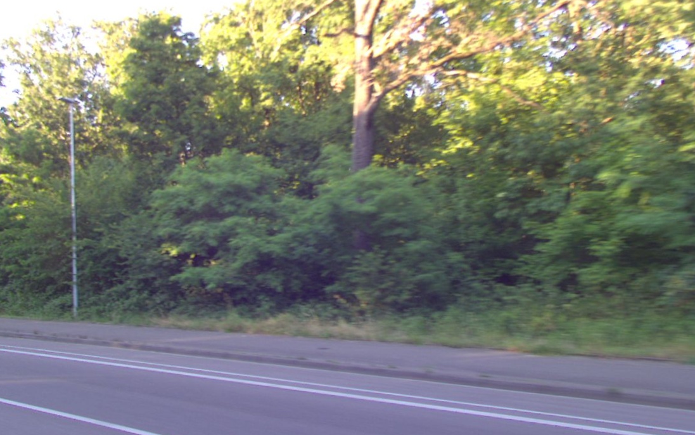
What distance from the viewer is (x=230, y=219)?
24896 mm

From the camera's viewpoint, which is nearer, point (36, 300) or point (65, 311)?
point (65, 311)

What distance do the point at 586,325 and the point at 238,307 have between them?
1071 centimetres

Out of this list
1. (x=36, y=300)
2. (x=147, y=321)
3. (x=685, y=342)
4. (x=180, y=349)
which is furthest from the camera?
(x=36, y=300)

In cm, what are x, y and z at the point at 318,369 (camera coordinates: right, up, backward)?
(-59, -299, -1271)

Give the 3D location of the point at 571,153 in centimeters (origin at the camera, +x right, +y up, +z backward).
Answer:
(711, 196, -2187)

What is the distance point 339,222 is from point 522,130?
910 cm

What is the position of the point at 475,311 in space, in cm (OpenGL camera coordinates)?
(331, -242, -1707)

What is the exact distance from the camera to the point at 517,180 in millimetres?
21471

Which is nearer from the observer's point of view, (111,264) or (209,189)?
(209,189)

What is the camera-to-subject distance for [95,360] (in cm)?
1303

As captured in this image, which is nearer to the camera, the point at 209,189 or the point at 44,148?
the point at 209,189

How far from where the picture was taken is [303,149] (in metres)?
29.2

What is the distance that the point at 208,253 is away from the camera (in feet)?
74.0

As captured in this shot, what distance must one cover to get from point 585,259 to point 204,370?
12.4 metres

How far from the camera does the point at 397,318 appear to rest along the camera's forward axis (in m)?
17.5

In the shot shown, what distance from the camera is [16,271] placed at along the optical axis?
27.4 metres

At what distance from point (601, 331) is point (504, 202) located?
8.09 metres

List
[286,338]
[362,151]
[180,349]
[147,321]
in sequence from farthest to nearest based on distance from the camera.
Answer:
[362,151], [147,321], [286,338], [180,349]

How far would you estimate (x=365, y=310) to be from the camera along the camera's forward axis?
18425mm

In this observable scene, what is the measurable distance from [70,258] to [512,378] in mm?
20911

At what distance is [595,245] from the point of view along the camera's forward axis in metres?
18.6

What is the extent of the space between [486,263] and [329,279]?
18.1ft
